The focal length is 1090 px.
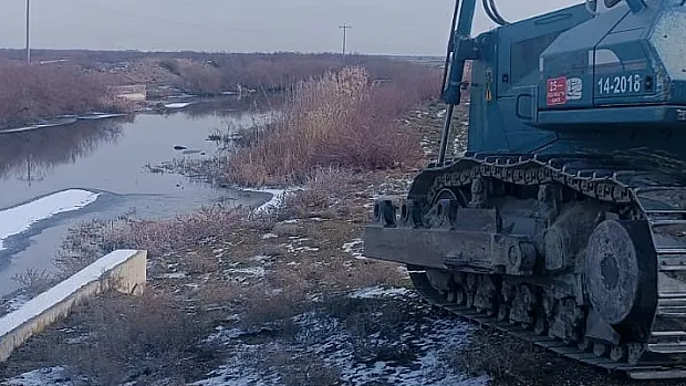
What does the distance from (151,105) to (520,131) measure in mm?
38984

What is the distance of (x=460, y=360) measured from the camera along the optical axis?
627cm

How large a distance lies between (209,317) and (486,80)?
2.84 meters

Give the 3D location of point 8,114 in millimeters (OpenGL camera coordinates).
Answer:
(-10516, 2479, -34610)

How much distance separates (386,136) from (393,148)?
1.25ft

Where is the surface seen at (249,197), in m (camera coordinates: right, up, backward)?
(-1.53, -0.07, -17.98)

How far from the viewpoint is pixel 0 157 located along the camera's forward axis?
25.2 metres

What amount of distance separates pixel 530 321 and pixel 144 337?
297 cm

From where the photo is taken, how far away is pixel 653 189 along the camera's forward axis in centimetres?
484

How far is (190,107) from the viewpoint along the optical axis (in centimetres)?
4419

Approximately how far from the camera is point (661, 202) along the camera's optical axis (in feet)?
15.7

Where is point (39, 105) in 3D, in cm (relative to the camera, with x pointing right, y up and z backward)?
(-1035, 299, -3749)

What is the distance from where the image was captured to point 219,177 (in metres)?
20.5

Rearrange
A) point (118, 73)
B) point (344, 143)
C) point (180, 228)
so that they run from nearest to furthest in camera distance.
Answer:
point (180, 228) < point (344, 143) < point (118, 73)

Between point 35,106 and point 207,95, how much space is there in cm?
1783

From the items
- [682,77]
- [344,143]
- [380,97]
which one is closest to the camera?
[682,77]

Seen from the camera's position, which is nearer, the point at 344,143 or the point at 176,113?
the point at 344,143

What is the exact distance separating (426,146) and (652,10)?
1817cm

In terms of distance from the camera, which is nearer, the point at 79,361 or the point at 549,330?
the point at 549,330

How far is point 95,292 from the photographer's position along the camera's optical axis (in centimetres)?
956

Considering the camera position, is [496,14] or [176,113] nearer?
[496,14]

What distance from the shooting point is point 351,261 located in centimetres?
1065

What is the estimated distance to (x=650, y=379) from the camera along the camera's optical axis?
5.28 m
